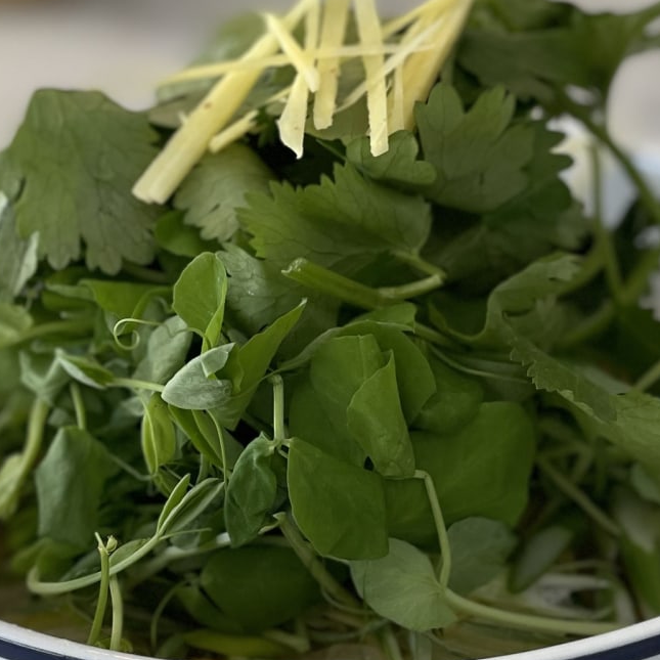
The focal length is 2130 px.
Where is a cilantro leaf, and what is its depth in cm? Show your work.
Location: (334, 222)
Edges: (244, 223), (429, 219)
Span in the image = √((429 − 244)² + (223 − 219)²) = 185 px
Physical span ≈ 2.7 cm
Distance = focal length × physical span / span in the image = 2130 × 2.7 / 185 = 31.1 cm
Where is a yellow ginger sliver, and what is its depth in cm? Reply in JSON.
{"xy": [205, 122], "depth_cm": 32.6}
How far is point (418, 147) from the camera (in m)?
0.31
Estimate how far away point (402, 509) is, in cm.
30.0
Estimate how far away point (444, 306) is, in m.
0.32
